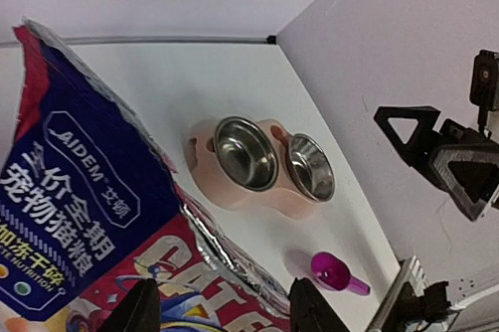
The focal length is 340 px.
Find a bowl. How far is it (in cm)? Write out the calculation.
Pixel: (245, 152)
Edge pixels: (223, 120), (268, 188)
Span in the image = √((268 - 223)² + (188 - 120)²) = 82 px
Physical span ≈ 13.2 cm
Depth = focal length × physical span / span in the image = 340 × 13.2 / 82 = 54.7 cm
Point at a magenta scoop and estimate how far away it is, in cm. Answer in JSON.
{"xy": [333, 272], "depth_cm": 55.9}
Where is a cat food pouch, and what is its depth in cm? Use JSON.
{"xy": [87, 217], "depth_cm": 17.3}
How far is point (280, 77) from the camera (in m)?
0.842
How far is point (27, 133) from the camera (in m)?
0.171
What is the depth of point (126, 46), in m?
0.572
